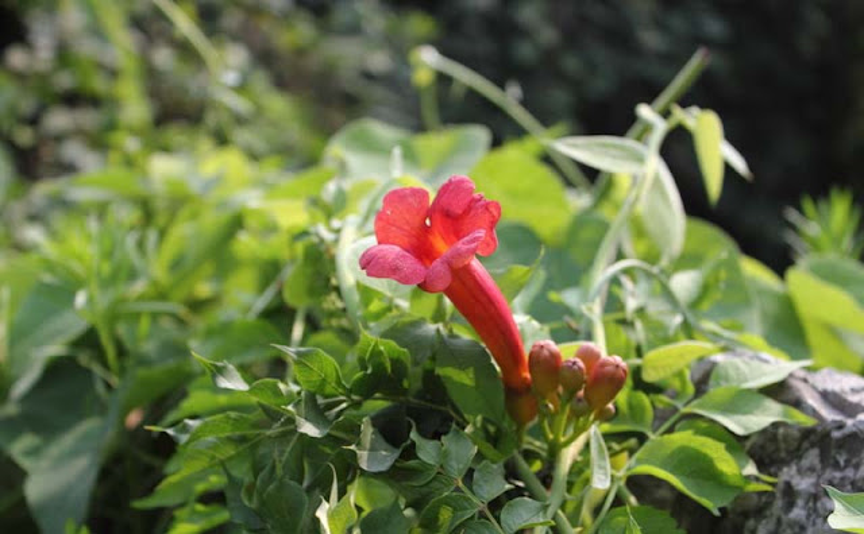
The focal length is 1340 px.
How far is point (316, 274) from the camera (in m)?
0.460
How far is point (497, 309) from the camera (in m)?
0.391
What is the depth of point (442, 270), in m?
0.365
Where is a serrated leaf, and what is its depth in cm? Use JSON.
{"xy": [744, 410], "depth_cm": 40.9}
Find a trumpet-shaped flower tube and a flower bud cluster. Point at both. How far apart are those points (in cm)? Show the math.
Trumpet-shaped flower tube: pixel (450, 263), depth ≈ 36.6 cm
Flower bud cluster: pixel (577, 379), depth ≈ 37.8 cm
Difference in the image plane ≈ 4.9 cm
Depth difference = 37.8 − 36.6 = 1.2 cm
Total distance = √(difference in the image plane² + depth difference²) = √(4.9² + 1.2²) = 5.0 cm
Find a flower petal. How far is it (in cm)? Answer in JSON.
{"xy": [465, 213], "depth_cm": 37.8}
